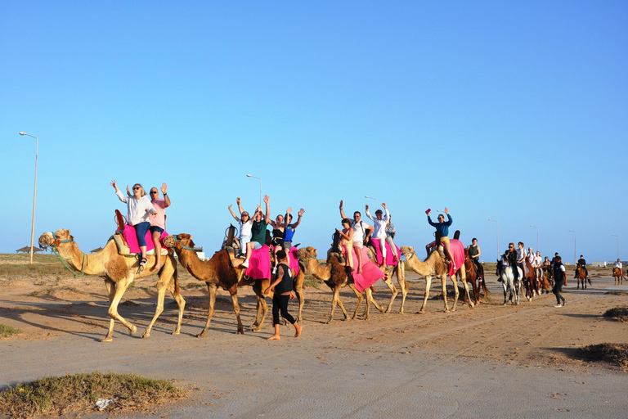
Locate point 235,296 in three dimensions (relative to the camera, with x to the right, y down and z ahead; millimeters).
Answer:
(-1921, 2120, 14758)

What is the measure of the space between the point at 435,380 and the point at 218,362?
3697 millimetres

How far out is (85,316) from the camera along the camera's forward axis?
17969 mm

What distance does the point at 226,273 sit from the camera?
571 inches

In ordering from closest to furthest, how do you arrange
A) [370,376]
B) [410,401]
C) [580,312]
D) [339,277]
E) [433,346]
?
[410,401] → [370,376] → [433,346] → [339,277] → [580,312]

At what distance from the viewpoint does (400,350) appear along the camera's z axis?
11906 mm

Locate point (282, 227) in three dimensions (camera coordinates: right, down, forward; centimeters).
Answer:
(-86, 48, 1648)

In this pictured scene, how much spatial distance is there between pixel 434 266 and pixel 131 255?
38.1ft

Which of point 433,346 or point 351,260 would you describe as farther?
point 351,260

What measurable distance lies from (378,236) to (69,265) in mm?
9843

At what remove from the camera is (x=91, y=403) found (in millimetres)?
7156

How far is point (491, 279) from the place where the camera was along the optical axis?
55.5m

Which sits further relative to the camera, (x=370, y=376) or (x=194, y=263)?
(x=194, y=263)

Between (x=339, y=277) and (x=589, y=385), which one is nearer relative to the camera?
(x=589, y=385)

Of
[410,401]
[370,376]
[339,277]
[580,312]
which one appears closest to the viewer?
[410,401]

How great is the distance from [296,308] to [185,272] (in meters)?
29.5

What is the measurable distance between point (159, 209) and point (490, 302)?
17.2 m

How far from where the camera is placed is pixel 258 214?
15.9 meters

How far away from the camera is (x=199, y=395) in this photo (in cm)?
782

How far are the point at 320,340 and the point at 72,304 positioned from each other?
1224 centimetres

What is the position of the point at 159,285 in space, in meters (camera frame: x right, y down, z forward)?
(-3.59, 1.75, 14.06)

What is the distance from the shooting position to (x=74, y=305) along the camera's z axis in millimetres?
21031

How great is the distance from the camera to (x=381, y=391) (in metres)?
8.12
